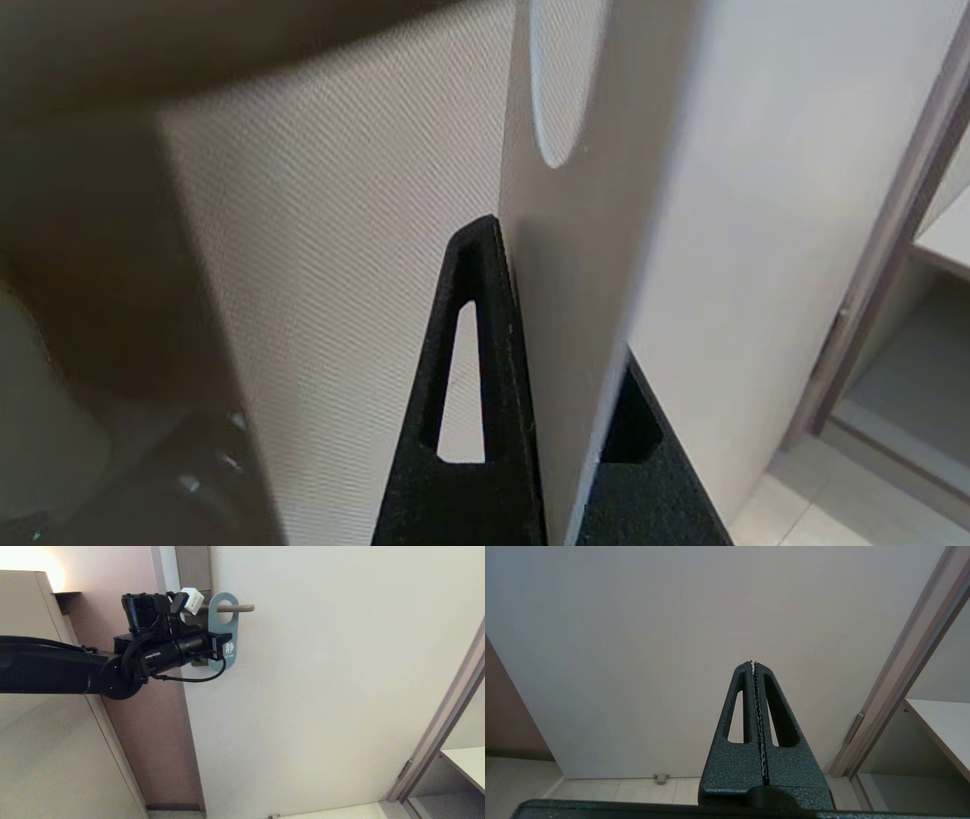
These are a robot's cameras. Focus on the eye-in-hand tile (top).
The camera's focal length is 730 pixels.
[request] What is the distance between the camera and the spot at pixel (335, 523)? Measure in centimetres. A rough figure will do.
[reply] 28 centimetres
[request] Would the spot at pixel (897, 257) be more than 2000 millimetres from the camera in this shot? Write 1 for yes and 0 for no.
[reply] 0
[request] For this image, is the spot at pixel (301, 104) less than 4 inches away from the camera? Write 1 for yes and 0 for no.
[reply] 0
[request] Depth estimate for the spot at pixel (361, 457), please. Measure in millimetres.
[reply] 277 millimetres
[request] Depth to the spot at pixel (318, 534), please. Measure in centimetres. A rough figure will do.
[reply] 28 centimetres
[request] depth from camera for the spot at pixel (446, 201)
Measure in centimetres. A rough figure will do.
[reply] 25 centimetres
